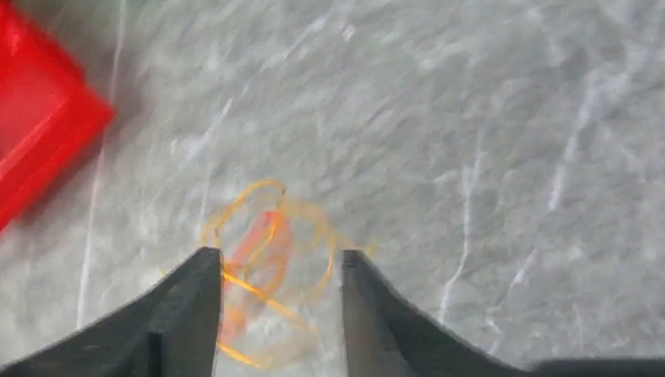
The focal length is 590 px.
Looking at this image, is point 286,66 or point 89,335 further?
point 286,66

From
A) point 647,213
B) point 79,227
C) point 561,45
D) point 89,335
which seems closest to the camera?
point 89,335

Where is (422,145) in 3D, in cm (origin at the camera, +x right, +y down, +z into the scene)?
(5.1, -2.5, 34.4)

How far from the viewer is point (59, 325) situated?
14.02 inches

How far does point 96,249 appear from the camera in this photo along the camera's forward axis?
1.189 feet

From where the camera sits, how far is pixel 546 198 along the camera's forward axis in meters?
0.328

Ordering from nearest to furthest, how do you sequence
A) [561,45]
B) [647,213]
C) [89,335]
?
[89,335], [647,213], [561,45]

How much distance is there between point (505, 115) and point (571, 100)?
1.42 inches

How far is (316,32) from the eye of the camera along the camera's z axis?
0.368 metres

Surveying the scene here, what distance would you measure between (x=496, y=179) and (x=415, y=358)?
0.876 ft

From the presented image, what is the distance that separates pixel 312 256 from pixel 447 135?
103 mm

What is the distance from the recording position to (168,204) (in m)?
0.361

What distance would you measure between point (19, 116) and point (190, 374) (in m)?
0.345

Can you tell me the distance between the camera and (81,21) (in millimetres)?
397

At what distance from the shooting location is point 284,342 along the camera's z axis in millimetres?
334

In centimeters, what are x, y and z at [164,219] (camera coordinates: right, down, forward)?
(-10.4, 1.9, 35.9)

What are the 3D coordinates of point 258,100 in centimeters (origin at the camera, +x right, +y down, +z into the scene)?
(-4.6, -5.4, 36.5)

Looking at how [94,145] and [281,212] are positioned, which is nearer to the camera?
[281,212]

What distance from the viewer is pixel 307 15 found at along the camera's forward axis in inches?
14.60

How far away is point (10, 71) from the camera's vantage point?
39.5 centimetres

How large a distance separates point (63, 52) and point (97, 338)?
328 mm

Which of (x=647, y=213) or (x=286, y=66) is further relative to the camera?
(x=286, y=66)

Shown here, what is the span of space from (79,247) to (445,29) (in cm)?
26.2
